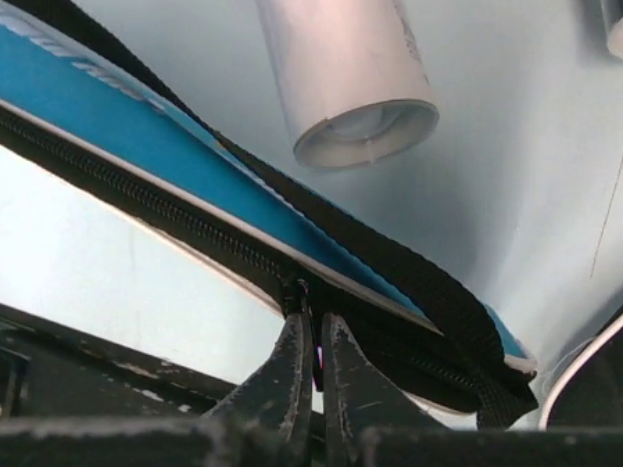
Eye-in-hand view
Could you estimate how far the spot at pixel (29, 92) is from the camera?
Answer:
16.4 centimetres
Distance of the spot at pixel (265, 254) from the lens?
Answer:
15.4 centimetres
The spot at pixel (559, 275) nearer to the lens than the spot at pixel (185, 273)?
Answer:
Yes
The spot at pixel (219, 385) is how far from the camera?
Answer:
30.3 centimetres
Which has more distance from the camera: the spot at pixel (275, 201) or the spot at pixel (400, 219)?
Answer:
The spot at pixel (400, 219)
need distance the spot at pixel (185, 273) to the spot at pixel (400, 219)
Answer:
13.2 centimetres
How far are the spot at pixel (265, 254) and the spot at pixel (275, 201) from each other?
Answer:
1.9 centimetres
